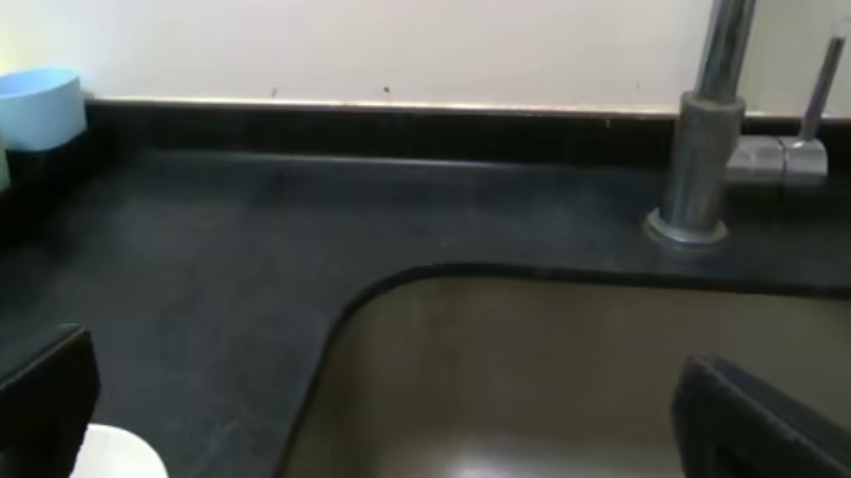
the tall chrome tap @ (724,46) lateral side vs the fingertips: Right.
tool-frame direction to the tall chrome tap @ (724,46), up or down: Down.
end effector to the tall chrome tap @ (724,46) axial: 28 centimetres.
